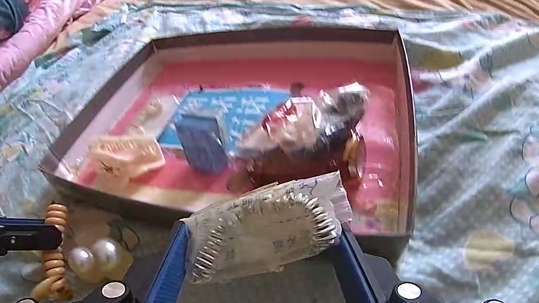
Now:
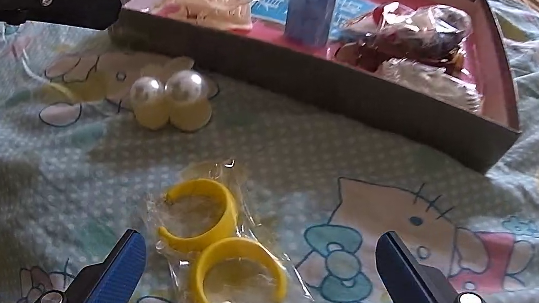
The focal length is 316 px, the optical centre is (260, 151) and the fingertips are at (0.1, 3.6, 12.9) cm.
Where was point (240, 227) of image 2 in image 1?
out of view
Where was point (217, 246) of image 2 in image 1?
out of view
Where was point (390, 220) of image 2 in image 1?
out of view
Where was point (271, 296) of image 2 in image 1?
out of view
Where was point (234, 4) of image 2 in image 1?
[138, 150]
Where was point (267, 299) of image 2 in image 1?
out of view
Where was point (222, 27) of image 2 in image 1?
[138, 173]
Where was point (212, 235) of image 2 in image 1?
out of view
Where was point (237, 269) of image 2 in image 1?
out of view
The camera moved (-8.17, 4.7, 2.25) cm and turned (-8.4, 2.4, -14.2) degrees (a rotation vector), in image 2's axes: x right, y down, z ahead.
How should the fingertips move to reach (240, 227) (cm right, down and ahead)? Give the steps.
Match in image 1: out of view, so can't triangulate
Depth by eye ≈ 14.0 cm
Right of the camera = (x − centre x) × depth / focal length = (240 − 260) × 14.0 / 316 = -0.9 cm
Down from the camera = (y − centre y) × depth / focal length = (227 − 151) × 14.0 / 316 = 3.4 cm
From the fingertips = (right, down, depth) − fingertips = (-0.9, 3.4, 14.0) − (0.1, 3.6, 12.9) = (-1.0, -0.2, 1.1) cm
Between the fingers? maybe
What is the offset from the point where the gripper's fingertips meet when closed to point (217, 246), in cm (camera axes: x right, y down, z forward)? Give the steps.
Match in image 1: out of view, so can't triangulate
Depth by eye ≈ 12.0 cm
Right of the camera ≈ -1.7 cm
Down from the camera ≈ 3.8 cm
From the fingertips = (right, down, depth) − fingertips = (-1.7, 3.8, 12.0) − (0.1, 3.6, 12.9) = (-1.8, 0.2, -0.9) cm
Between the fingers? yes
